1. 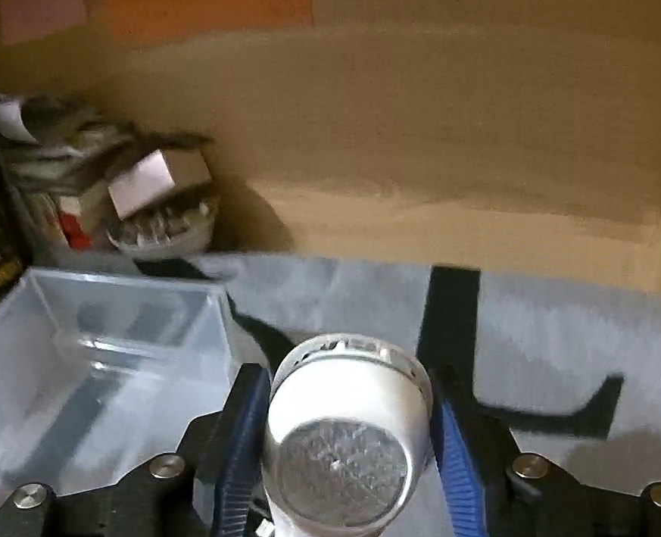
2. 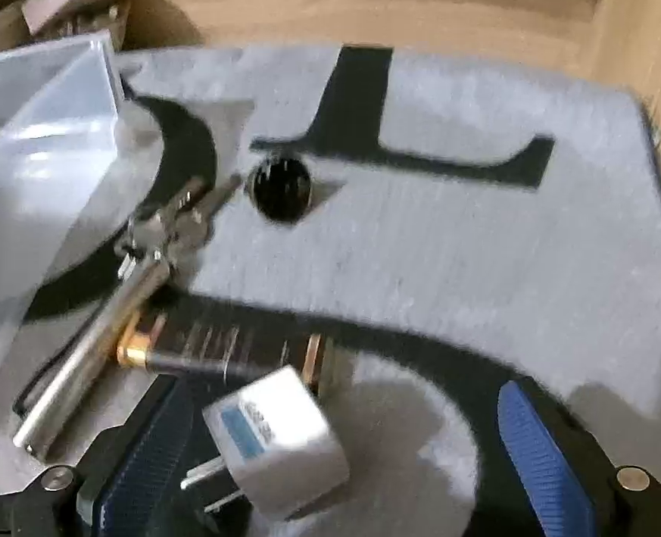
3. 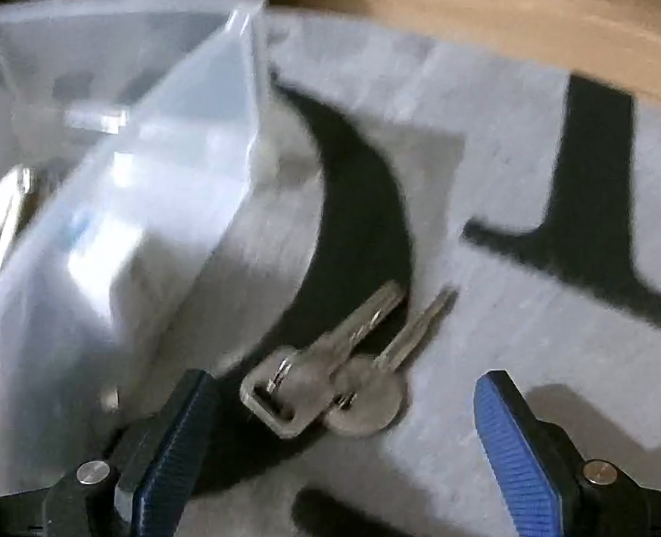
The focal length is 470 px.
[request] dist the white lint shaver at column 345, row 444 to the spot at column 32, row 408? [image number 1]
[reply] about 29.9cm
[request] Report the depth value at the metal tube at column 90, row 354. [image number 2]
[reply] about 16.1cm
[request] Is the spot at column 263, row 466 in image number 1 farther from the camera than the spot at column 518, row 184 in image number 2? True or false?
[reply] false
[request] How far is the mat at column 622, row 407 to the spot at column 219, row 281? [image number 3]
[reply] about 14.6cm
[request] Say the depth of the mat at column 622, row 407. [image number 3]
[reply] about 12.9cm
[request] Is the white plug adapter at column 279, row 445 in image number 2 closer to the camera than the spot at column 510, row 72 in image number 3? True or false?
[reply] true
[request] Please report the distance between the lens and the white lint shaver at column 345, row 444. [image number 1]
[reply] about 10.0cm
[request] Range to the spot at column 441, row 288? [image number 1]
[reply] about 36.5cm
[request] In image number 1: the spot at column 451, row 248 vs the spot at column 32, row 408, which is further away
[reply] the spot at column 451, row 248
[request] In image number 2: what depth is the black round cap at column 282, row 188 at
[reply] about 21.7cm
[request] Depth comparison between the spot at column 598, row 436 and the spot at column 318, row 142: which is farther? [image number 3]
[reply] the spot at column 318, row 142
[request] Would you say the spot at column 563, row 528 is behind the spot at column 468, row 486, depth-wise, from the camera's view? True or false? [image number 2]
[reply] false
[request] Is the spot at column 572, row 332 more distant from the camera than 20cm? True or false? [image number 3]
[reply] false
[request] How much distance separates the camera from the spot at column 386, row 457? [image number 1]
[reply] about 10.1cm
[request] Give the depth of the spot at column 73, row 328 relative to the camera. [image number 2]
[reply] about 18.1cm
